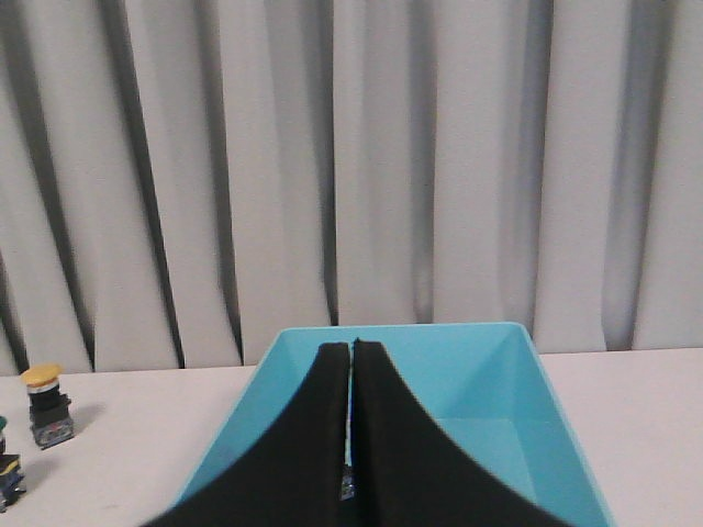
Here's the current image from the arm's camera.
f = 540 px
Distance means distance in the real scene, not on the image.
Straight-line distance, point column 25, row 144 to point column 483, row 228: 54.1 centimetres.
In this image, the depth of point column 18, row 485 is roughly 48.5 centimetres.
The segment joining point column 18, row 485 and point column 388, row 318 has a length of 41.3 centimetres.
